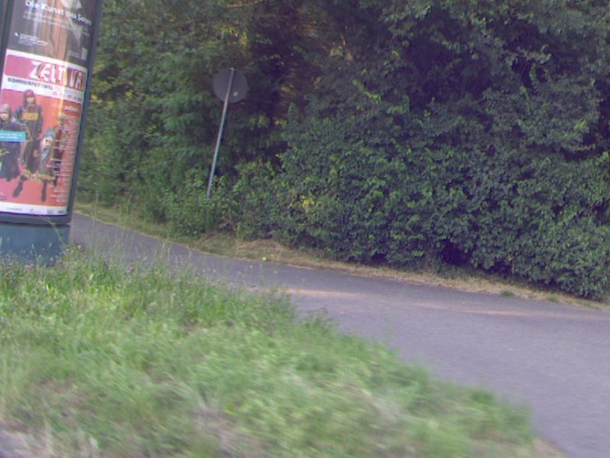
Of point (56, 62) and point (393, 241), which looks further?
point (393, 241)

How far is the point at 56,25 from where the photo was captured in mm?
9555

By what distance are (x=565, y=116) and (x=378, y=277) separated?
370 cm

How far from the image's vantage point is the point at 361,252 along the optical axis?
12.8 m

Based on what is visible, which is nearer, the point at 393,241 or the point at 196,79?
the point at 393,241

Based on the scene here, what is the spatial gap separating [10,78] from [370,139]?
574 cm

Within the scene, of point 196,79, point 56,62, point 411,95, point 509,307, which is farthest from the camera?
point 196,79

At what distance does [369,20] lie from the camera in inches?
492

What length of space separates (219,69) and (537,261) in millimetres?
7168

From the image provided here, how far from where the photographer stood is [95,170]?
19.3 metres

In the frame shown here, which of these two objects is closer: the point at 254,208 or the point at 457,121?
the point at 457,121

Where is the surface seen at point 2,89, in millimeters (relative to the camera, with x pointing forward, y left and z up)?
(9416, 3240, 1483)

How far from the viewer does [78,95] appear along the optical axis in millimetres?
10053

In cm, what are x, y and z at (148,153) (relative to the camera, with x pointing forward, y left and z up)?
(1715, 310, 150)

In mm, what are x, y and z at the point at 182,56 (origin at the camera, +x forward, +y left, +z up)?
(16056, 2302, 3222)

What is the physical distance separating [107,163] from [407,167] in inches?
317

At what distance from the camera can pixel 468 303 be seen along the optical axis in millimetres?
10659

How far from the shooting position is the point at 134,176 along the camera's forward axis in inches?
692

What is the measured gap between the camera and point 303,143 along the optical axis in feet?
44.1

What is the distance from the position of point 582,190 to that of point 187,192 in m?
7.17

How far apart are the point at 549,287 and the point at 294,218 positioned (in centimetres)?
427

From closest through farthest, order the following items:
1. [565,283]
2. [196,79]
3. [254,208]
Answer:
1. [565,283]
2. [254,208]
3. [196,79]

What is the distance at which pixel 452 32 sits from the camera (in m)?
11.9
